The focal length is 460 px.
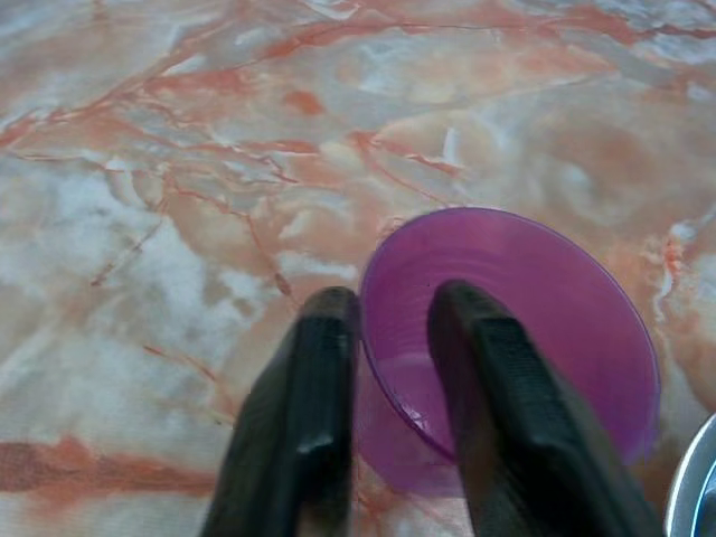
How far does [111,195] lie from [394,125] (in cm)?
16.0

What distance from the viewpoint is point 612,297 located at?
0.413ft

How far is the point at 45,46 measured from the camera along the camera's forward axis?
0.288 metres

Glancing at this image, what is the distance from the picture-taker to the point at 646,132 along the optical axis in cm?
29.3

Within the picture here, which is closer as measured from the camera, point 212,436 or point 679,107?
point 212,436

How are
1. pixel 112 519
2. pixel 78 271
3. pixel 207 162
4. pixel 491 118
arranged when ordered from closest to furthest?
pixel 112 519 < pixel 78 271 < pixel 207 162 < pixel 491 118

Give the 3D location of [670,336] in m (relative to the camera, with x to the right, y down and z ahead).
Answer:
(0.143, 0.030, 0.211)

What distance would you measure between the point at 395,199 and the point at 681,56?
0.284m

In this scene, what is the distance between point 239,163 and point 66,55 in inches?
5.85

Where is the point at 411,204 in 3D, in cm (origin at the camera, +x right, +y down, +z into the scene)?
(2.5, -3.5, 24.0)

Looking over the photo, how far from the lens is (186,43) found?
302 millimetres

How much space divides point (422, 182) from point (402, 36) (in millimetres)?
146

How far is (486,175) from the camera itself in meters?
0.257

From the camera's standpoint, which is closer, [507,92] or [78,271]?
[78,271]

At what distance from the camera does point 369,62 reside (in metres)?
0.308

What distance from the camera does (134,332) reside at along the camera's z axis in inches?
7.37

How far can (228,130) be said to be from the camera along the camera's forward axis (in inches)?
10.20
